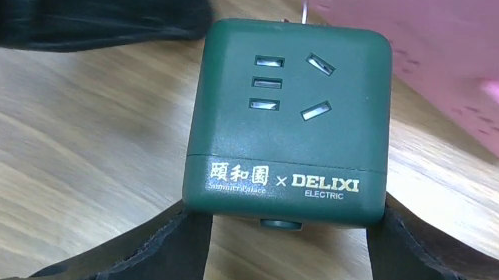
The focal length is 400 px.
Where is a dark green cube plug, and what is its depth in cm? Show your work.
Position in the image: (288, 145)
Endpoints: (281, 227), (299, 24)
Span in the image = √((299 - 281)² + (227 - 24)²) = 204 px
Physical span ≈ 6.0 cm
Distance from the camera = focal length · physical span / span in the image = 400 · 6.0 / 204 = 11.8 cm
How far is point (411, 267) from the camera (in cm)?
8.7
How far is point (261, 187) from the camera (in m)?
0.106
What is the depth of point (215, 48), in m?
0.115
